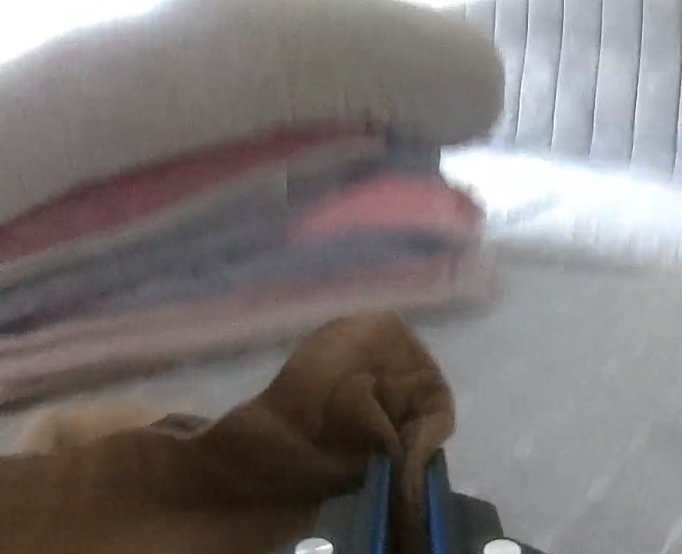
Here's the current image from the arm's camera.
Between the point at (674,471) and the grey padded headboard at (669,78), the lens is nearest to the point at (674,471).
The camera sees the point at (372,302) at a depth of 52.9 cm.
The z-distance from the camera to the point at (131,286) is 54.0 cm.
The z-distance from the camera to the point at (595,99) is 128.7 cm.
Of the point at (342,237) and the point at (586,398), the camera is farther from the point at (342,237).
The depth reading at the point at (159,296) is 53.2 cm.
